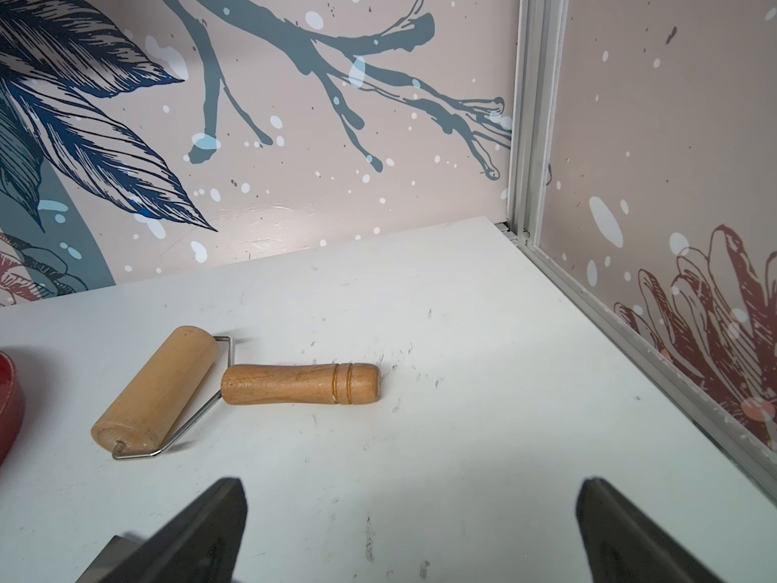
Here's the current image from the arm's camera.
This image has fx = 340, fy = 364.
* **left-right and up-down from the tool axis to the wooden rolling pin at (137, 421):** 188 millimetres left, 85 millimetres down.
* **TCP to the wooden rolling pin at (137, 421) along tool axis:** 109 millimetres.
